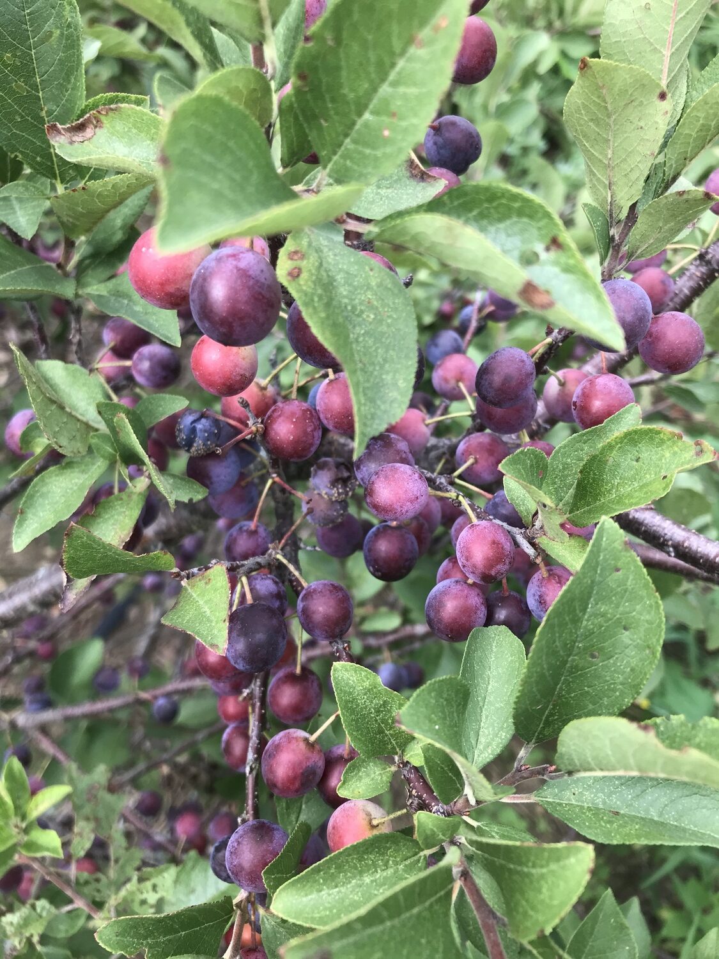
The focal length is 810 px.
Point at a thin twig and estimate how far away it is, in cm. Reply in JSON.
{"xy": [103, 705], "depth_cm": 40.1}
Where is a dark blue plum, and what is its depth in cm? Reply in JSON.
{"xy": [452, 144], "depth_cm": 27.2}
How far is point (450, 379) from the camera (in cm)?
31.2
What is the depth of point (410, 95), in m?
0.157
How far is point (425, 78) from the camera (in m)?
0.154
